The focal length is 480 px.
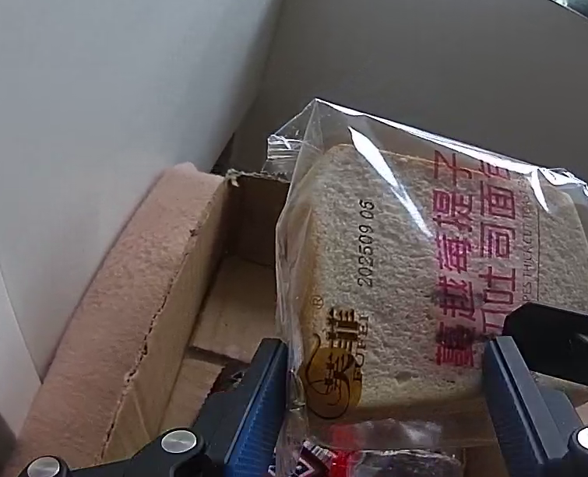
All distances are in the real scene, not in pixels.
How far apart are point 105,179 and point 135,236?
0.05m

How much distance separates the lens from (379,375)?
0.11m

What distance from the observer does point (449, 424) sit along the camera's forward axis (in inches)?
4.76

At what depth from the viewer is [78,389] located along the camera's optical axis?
220 mm

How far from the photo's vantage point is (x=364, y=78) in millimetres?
727

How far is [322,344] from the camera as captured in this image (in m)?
0.11

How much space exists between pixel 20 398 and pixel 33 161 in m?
0.11

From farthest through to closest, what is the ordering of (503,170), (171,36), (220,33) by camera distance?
1. (220,33)
2. (171,36)
3. (503,170)

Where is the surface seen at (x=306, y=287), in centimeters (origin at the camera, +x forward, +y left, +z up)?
(11.6, -0.3, -1.2)

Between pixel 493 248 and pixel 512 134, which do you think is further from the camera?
pixel 512 134

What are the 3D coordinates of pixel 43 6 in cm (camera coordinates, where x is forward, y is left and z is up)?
(14.4, 9.6, 8.1)

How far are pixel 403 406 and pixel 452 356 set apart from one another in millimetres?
19

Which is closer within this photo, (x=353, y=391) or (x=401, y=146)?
(x=353, y=391)

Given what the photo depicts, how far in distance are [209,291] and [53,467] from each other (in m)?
0.21

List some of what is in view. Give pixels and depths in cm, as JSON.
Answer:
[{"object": "open cardboard box", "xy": [166, 331], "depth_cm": 20.5}]

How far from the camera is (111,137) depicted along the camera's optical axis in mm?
261

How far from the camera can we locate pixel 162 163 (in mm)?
381

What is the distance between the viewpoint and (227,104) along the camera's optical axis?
1.848ft
